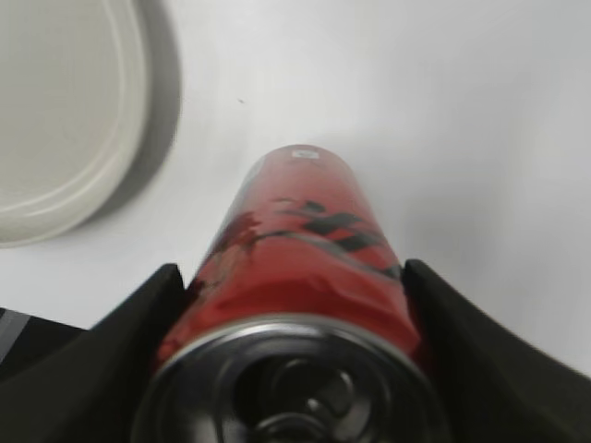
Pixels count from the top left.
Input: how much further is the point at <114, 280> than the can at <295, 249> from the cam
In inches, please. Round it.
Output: 8in farther.
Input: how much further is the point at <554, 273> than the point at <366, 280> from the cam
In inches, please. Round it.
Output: 7in farther.
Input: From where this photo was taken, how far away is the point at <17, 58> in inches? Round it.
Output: Roughly 10in from the viewpoint.
